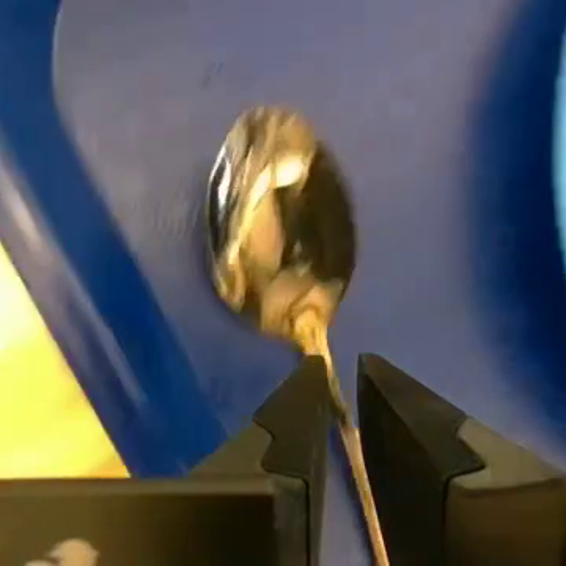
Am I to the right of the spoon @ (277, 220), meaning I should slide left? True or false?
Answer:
True.
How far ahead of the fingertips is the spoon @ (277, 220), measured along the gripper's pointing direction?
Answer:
0.025 m.
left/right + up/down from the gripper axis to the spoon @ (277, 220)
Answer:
0.014 m to the left, 0.028 m up.
